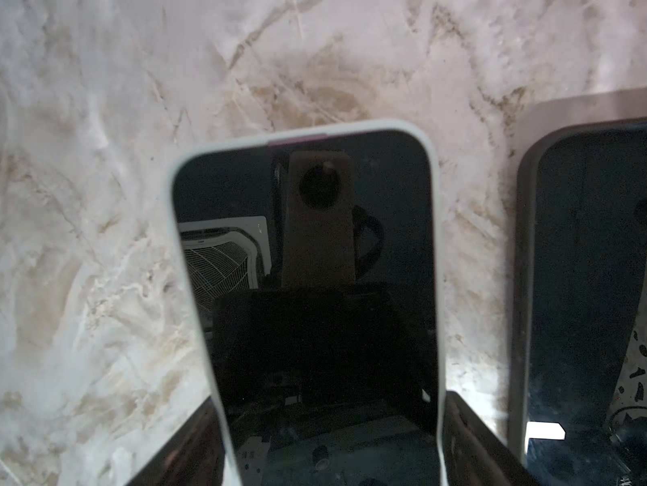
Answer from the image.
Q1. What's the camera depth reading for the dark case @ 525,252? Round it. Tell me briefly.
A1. Roughly 9 cm from the viewpoint.

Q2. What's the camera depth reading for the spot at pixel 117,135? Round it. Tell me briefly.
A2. Roughly 13 cm from the viewpoint.

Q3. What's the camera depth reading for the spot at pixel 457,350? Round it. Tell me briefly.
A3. Roughly 11 cm from the viewpoint.

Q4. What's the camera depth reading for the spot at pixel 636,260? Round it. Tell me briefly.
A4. Roughly 8 cm from the viewpoint.

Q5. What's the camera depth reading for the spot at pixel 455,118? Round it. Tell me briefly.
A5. Roughly 10 cm from the viewpoint.

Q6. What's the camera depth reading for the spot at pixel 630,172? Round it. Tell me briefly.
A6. Roughly 8 cm from the viewpoint.

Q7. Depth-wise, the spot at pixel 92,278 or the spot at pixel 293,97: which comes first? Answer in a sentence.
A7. The spot at pixel 293,97 is the nearer one.

